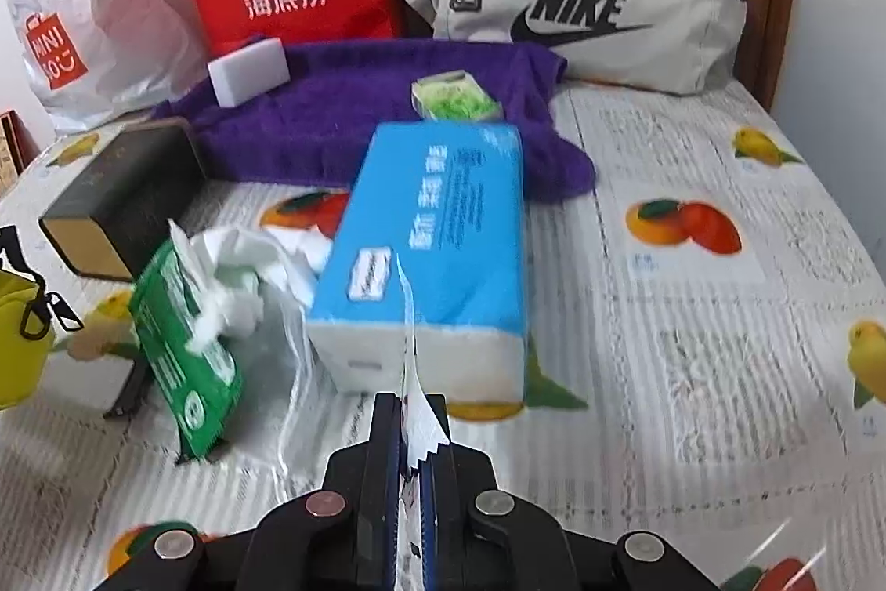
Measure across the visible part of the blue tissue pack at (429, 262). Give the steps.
Real size ≈ 8.5 cm
Edges: (327, 260), (524, 264)
Size in the image = √((524 − 327)² + (264 − 260)²) = 197 px
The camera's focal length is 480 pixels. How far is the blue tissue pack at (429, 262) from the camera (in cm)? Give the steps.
Distance = focal length × real size ÷ size in the image = 480 × 8.5 ÷ 197 = 20.7 cm
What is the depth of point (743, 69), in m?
0.519
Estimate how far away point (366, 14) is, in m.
0.466
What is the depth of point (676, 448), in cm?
18.4
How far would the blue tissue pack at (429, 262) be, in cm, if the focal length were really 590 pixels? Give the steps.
Distance = focal length × real size ÷ size in the image = 590 × 8.5 ÷ 197 = 25.5 cm
